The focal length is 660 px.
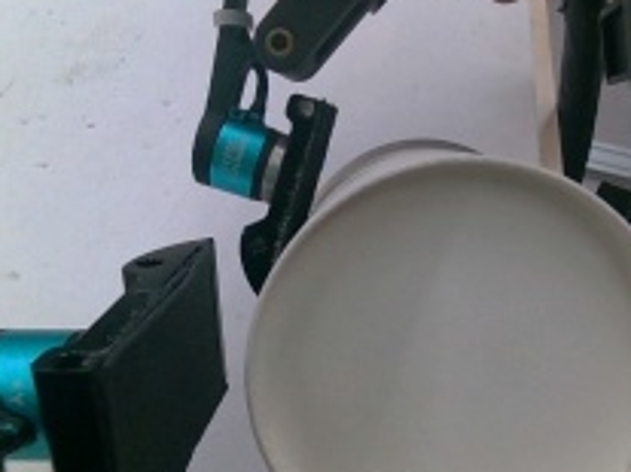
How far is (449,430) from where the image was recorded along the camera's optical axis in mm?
82

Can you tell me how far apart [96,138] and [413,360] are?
0.239 m

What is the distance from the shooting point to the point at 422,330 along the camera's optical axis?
0.083 meters

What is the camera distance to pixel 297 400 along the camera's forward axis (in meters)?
0.084

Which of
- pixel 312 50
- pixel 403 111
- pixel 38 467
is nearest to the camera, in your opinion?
pixel 312 50

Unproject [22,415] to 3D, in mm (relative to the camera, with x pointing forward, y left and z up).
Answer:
(78, 33, -21)

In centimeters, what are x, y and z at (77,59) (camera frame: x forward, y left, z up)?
(32.4, 10.8, 8.1)

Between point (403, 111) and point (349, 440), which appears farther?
point (403, 111)

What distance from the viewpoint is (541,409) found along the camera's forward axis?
0.081 meters

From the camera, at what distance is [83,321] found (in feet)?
0.768

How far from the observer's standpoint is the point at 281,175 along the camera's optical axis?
0.132m

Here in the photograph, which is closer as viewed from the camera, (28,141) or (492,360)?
(492,360)

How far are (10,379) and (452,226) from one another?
0.183 feet

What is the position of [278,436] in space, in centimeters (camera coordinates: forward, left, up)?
(8.4, 0.4, -2.6)

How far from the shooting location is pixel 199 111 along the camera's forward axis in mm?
305

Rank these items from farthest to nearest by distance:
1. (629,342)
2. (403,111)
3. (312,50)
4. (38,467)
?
(403,111) → (38,467) → (312,50) → (629,342)

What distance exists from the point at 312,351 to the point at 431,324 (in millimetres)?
15

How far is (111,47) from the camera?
0.331 meters

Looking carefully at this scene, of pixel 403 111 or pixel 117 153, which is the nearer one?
pixel 117 153

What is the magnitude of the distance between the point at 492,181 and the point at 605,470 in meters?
0.040

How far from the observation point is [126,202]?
0.269m
